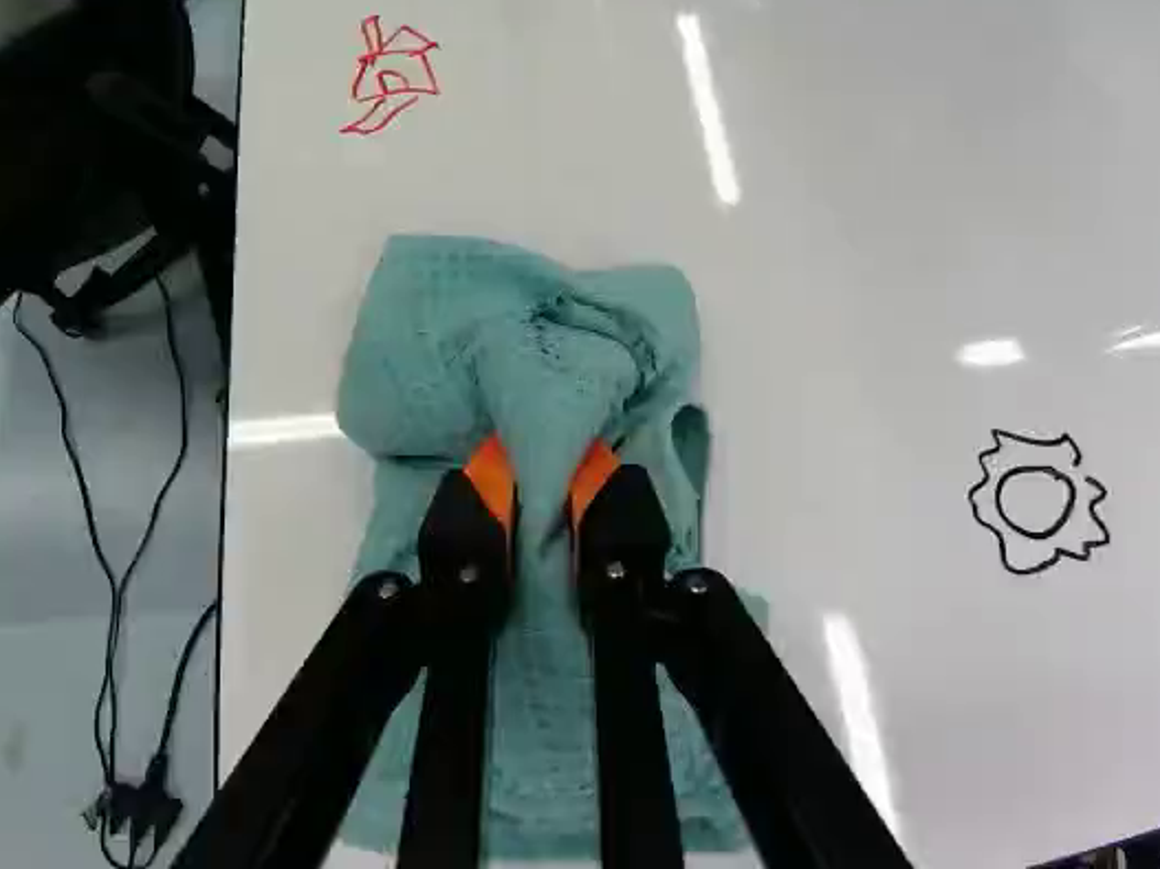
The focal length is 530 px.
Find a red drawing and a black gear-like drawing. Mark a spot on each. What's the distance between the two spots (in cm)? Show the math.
Red drawing: at (395, 78), depth ≈ 27.3 cm
Black gear-like drawing: at (1035, 502), depth ≈ 21.7 cm
Gap in the image plane ≈ 35.2 cm
Depth gap = 27.3 - 21.7 = 5.6 cm
Straight-line distance = √(gap in the image plane² + depth gap²) = √(35.2² + 5.6²) = 35.6 cm
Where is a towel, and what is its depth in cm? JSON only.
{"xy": [524, 355], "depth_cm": 18.4}
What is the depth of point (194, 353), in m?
1.041
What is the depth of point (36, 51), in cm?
37.8
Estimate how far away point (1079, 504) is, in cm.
21.7
